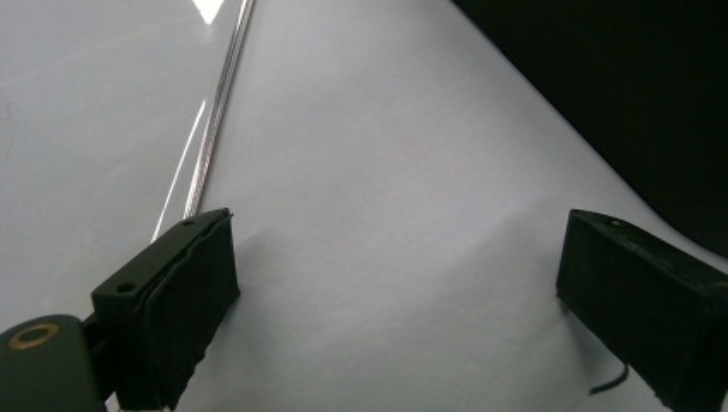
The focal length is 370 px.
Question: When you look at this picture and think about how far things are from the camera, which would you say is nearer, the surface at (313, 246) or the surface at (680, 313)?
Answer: the surface at (680, 313)

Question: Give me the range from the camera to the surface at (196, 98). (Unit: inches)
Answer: 5 in

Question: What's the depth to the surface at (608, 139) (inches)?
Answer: 4 in

